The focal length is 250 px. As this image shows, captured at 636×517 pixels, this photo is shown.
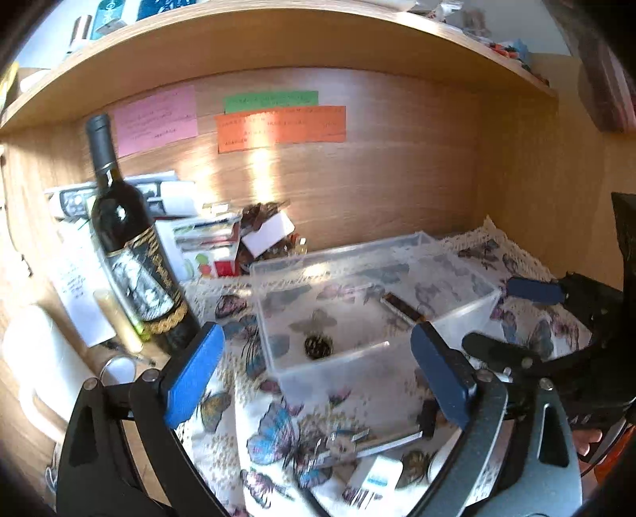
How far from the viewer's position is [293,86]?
12.07 inches

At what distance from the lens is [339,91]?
1.070 ft

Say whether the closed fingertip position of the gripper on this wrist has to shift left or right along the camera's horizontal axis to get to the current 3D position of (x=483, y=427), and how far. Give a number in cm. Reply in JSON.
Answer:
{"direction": "right", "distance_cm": 4.4}

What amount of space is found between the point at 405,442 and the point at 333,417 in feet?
0.238

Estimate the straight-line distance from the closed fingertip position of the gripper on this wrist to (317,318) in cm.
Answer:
18.2

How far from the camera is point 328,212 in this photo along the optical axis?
0.431 meters

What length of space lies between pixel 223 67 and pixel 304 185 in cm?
23.3

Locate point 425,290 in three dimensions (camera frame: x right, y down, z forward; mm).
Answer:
(162, 51, 345)

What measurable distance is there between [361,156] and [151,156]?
1.161ft

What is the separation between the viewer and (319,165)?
0.385 m

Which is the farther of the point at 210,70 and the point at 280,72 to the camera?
the point at 280,72

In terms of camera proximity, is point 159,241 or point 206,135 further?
point 206,135

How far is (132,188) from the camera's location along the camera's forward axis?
184mm

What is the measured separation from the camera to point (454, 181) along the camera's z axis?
0.460m

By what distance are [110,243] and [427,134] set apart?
51.8 cm

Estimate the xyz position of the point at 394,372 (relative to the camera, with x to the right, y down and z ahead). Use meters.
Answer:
(0.081, 0.123, 0.230)

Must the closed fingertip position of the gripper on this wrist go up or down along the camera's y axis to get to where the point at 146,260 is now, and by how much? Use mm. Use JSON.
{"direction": "up", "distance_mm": 31}

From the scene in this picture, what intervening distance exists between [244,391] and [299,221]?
0.962ft

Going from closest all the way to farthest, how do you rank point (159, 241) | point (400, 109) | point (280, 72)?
1. point (159, 241)
2. point (280, 72)
3. point (400, 109)

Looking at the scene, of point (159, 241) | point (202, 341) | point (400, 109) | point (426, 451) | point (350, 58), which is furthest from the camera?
point (400, 109)

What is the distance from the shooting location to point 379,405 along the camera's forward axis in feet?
0.657

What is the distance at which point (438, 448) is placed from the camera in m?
0.150

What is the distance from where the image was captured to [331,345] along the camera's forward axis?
0.267m

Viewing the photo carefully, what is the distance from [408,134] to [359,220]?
19.3 cm

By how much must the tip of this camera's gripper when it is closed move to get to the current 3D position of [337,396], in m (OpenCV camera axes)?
(0.019, 0.102, 0.081)

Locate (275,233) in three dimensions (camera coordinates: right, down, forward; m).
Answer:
(-0.061, -0.034, 0.345)

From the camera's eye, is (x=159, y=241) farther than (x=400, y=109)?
No
